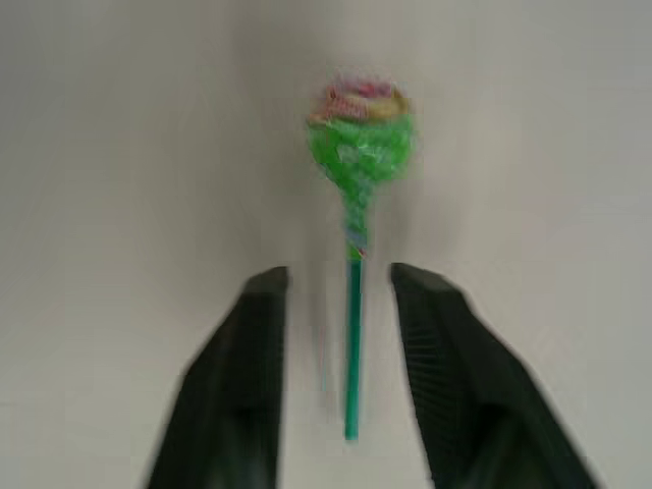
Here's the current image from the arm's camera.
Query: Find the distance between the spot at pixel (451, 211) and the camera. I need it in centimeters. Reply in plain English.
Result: The camera is separated from the spot at pixel (451, 211) by 11.4 centimeters.
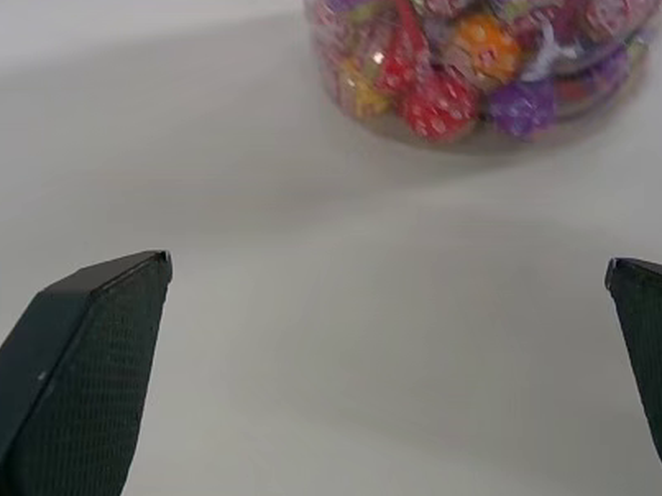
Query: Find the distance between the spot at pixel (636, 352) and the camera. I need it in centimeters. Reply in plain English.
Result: The camera is separated from the spot at pixel (636, 352) by 9.5 centimeters.
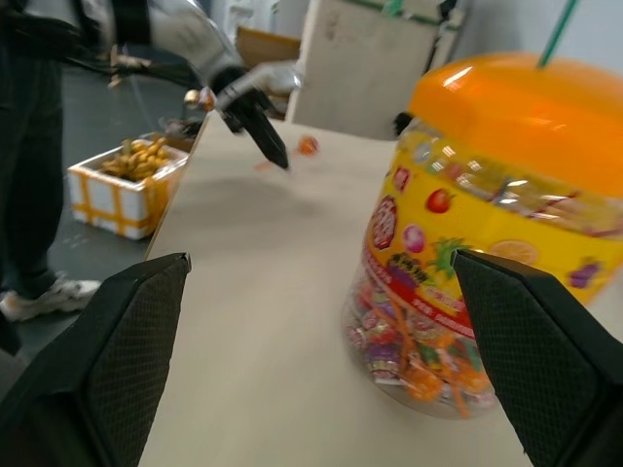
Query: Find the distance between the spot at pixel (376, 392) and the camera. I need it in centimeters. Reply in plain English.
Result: The camera is separated from the spot at pixel (376, 392) by 26.9 centimeters.
